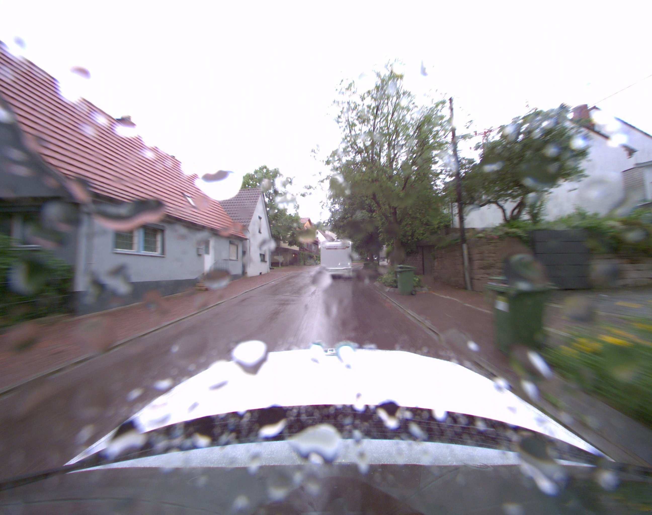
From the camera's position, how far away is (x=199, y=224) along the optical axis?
1123 centimetres

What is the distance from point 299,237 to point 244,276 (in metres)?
18.7

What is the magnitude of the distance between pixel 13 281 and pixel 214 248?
7882 mm

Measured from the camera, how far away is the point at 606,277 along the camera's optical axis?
9.26 meters

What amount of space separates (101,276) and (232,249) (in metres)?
8.51

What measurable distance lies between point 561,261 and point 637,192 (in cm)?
1083

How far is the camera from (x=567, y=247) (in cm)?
913

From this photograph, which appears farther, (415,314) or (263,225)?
(263,225)

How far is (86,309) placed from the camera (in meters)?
6.55

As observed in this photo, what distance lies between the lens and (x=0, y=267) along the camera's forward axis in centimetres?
506

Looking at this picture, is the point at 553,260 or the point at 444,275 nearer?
the point at 553,260

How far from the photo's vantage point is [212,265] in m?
13.1

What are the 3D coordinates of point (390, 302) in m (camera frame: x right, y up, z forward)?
(2.01, -1.52, 8.12)

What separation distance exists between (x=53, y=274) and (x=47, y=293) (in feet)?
1.53

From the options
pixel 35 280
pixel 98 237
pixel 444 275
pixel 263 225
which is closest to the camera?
pixel 35 280

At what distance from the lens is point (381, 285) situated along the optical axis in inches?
455

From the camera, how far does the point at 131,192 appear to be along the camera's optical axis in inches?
334

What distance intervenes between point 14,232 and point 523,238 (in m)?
16.3

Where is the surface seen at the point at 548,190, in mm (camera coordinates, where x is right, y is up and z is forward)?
(9645, 2835, 10788)

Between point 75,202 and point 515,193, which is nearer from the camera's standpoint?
point 75,202

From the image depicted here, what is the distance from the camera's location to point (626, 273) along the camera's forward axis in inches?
361

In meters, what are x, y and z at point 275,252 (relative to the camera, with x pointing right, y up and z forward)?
(-8.80, 0.57, 39.26)

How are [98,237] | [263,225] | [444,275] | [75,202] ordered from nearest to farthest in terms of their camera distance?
[75,202]
[98,237]
[444,275]
[263,225]
